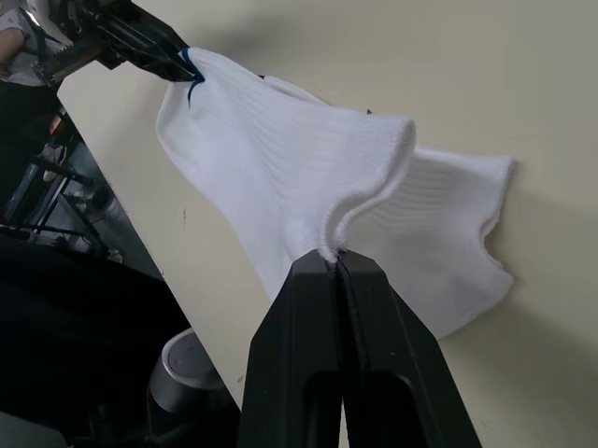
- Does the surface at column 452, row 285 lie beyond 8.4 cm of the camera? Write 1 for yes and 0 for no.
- 1
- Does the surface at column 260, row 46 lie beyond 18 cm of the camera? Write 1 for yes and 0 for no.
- 1
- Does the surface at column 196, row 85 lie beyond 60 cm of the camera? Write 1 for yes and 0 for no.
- 0
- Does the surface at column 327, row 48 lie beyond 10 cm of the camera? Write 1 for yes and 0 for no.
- 1
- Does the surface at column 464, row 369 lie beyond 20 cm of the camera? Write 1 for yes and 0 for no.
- 0
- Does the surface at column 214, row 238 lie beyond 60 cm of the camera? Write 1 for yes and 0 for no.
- 0
